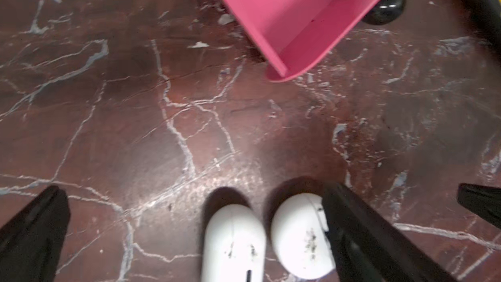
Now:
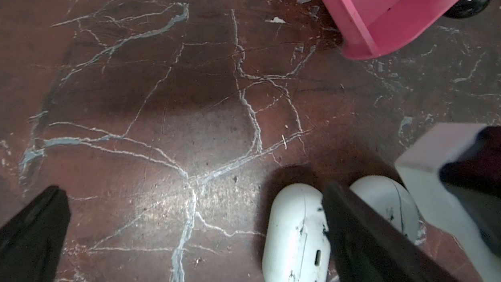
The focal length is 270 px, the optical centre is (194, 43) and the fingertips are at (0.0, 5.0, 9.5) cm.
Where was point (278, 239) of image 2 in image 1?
[210, 263]
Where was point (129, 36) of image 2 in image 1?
[48, 80]
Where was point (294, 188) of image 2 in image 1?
[225, 211]
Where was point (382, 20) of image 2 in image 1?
[303, 34]
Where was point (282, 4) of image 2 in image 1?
[204, 27]
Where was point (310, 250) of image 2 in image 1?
[240, 271]
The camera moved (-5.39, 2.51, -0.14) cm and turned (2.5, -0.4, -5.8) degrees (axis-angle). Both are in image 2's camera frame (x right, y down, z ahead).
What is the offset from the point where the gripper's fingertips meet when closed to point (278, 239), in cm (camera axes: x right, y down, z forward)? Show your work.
In image 1: (210, 263)
Lens distortion: small
Corrected for the turn = (210, 263) rotated by (-2.5, 0.4, 5.8) degrees = (189, 284)
Disparity in x = 189 − 278 = -89 px
Pixels from centre = 189 − 194 = -5 px
Depth = (focal length × move right − pixels from centre × move ahead) ÷ disparity = (270 × (-5.39) − (-5) × (-0.14)) ÷ (-89) = (-1455.3 − 0.7) ÷ (-89) = -1456 ÷ (-89) = 16.4 cm
Right of the camera ≈ 5.1 cm
Down from the camera ≈ 11.2 cm
Offset = (right, down, depth) − fingertips = (5.1, 11.2, 16.4) − (0.0, 5.0, 9.5) = (5.1, 6.2, 6.9) cm
Would the fingertips close on that exact spot? no
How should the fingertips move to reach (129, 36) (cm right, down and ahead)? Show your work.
In image 1: (48, 80)
Lens distortion: small
Corrected for the turn = (48, 80) rotated by (-2.5, 0.4, 5.8) degrees = (46, 77)
Disparity in x = 46 − 129 = -83 px
Pixels from centre = 46 − 194 = -148 px
Depth = (focal length × move right − pixels from centre × move ahead) ÷ disparity = (270 × (-5.39) − (-148) × (-0.14)) ÷ (-83) = (-1455.3 − 20.72) ÷ (-83) = -1476.02 ÷ (-83) = 17.8 cm
Right of the camera = (x − centre x) × depth ÷ focal length = (129 − 194) × 17.8 ÷ 270 = -4.3 cm
Down from the camera = (y − centre y) × depth ÷ focal length = (36 − 43) × 17.8 ÷ 270 = -0.5 cm
Offset = (right, down, depth) − fingertips = (-4.3, -0.5, 17.8) − (0.0, 5.0, 9.5) = (-4.3, -5.5, 8.3) cm
Would the fingertips close on that exact spot? no
